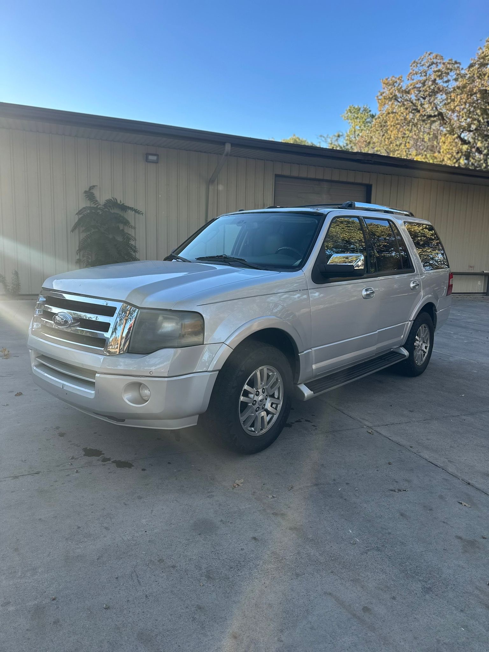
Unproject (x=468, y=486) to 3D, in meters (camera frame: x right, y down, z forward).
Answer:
(1.57, 1.13, 3.33)

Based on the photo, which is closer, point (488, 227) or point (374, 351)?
point (374, 351)

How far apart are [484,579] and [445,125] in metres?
29.2

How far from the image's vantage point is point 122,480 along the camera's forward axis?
322 cm

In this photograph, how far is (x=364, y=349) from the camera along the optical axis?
479 centimetres

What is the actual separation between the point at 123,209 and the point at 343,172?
20.8ft

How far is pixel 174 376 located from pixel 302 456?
4.39 feet

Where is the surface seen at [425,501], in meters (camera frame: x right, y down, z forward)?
(1.18, 1.15, 3.11)

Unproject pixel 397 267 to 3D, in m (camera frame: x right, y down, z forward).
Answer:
(1.68, -0.64, 5.23)

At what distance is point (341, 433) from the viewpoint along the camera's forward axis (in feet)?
13.6

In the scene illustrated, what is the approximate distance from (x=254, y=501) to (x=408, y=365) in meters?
3.49

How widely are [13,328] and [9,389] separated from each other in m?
3.44

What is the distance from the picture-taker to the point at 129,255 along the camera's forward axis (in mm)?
10414

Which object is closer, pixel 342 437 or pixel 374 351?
pixel 342 437

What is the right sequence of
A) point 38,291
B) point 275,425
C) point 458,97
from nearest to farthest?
point 275,425 → point 38,291 → point 458,97

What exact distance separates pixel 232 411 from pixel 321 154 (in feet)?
30.5

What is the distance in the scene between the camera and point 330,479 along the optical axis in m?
3.35

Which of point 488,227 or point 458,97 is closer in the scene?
point 488,227

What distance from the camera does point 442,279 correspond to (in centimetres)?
631

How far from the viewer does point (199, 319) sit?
3.07m

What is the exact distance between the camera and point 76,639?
196 centimetres

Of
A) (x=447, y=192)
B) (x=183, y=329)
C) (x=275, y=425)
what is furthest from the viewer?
(x=447, y=192)

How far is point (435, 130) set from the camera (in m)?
28.8
